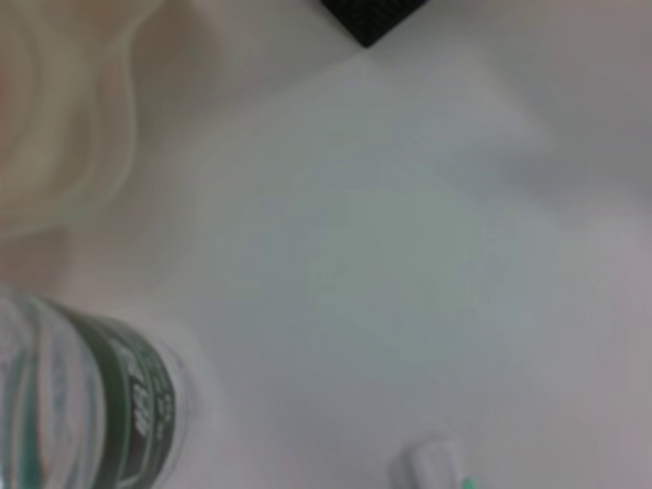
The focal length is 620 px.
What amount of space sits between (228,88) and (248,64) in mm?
12

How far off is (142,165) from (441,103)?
112 mm

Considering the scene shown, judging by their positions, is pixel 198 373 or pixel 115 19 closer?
pixel 198 373

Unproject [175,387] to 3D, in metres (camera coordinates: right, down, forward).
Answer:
(-0.040, 0.039, 0.173)

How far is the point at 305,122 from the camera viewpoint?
229mm

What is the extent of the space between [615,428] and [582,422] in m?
0.011

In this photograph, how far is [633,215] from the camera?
216mm

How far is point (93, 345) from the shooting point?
0.415ft

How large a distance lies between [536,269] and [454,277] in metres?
0.028

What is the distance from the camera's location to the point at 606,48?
0.231 meters

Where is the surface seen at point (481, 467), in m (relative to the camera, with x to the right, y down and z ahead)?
(0.051, 0.070, 0.199)

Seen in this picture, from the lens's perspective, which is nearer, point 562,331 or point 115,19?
point 562,331

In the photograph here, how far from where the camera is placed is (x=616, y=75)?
0.748 ft

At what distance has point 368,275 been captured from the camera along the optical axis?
214 mm

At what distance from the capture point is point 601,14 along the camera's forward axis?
23.4 cm

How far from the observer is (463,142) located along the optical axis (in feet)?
0.736

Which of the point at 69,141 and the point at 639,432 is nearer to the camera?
the point at 639,432

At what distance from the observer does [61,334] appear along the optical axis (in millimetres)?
116

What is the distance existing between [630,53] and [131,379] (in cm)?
20.7

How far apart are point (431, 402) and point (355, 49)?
132 millimetres

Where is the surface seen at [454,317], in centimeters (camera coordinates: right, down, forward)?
(4.6, 2.4, 21.0)
